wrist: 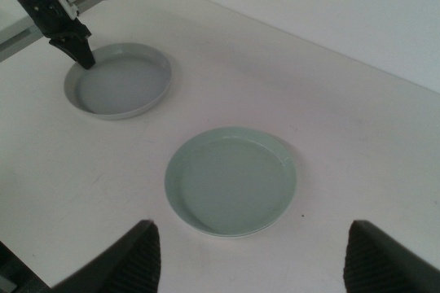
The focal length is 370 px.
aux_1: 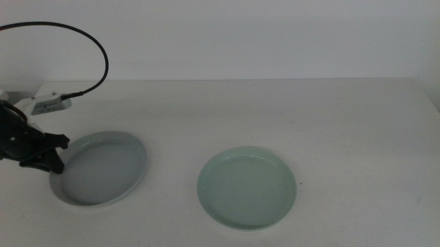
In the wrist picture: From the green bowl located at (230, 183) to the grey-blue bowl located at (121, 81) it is 29.9 cm.
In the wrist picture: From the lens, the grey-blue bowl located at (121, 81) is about 66.7 cm away.
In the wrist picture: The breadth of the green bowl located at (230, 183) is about 18.3 cm.
